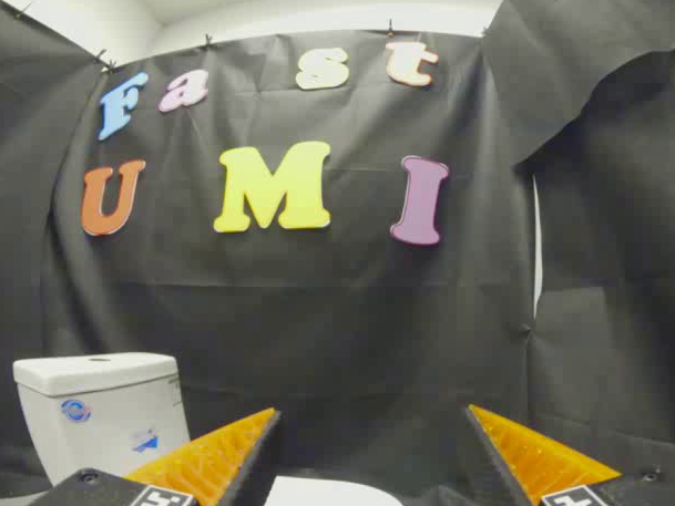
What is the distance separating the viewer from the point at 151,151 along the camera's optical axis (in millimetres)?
1243

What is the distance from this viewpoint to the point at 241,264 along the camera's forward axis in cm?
113.7

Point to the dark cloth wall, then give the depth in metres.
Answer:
[346, 336], 1.066 metres

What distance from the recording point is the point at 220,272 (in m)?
1.155

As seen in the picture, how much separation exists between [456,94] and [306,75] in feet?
1.814

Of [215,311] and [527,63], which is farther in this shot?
[215,311]

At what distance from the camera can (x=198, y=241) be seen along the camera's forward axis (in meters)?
1.175

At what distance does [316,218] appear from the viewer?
3.648 ft

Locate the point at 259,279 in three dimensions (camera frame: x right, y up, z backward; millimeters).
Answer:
(-249, -94, -1123)

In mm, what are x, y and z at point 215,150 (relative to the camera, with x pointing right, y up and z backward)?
(-449, 431, -1198)

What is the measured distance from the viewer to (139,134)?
1265 mm

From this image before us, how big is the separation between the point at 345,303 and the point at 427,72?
0.975 m

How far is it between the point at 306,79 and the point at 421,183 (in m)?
0.643

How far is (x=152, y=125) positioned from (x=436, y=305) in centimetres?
136.8

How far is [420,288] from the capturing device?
104.5 centimetres

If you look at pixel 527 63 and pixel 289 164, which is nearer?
pixel 527 63

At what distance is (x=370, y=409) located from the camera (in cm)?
102.0

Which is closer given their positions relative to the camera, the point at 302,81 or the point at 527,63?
the point at 527,63

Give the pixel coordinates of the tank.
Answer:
(102, 413)
